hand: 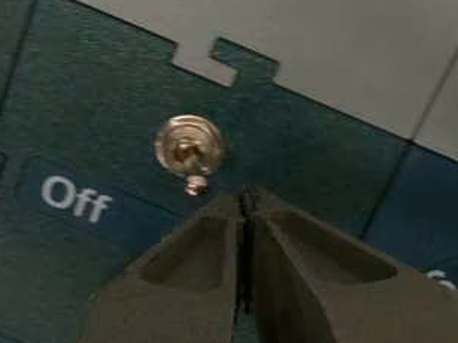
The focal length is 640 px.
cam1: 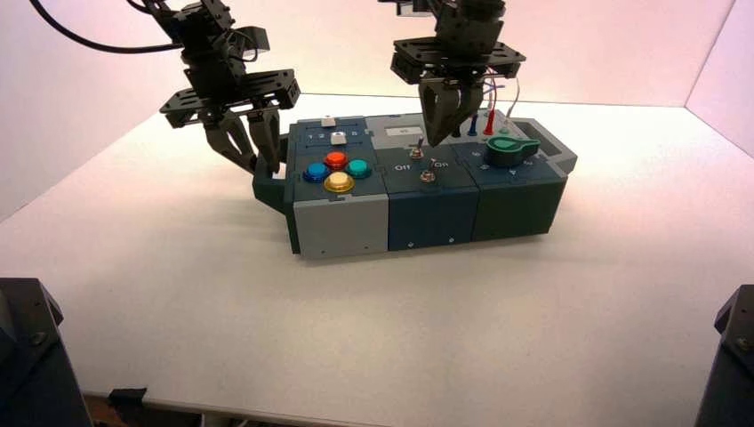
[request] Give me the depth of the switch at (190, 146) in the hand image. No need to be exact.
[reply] 0.16m
